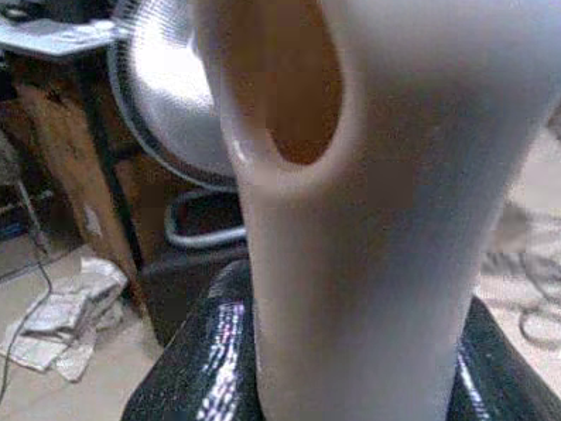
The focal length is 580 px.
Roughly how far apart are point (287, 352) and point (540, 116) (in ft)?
0.11

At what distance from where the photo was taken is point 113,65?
94.4cm

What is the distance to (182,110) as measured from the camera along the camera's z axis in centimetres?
96.2

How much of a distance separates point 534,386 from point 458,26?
0.133 feet

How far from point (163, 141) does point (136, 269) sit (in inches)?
13.09

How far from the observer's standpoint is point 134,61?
947 millimetres

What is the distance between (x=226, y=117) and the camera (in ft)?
0.20

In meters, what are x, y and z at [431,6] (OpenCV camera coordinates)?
(0.014, -0.018, 0.052)

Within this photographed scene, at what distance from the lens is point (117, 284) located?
130.7cm

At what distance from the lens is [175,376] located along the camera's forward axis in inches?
2.47

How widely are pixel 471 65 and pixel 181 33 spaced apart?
0.96 metres

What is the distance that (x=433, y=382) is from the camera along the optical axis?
55 mm

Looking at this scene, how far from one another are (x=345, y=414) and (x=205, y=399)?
0.048 feet

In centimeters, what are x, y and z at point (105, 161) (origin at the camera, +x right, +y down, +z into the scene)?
(-32.5, -9.0, 107.2)

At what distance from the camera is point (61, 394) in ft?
3.78

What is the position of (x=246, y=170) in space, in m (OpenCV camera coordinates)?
(-0.004, -0.004, 0.060)

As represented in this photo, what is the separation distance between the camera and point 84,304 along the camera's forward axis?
1248 millimetres
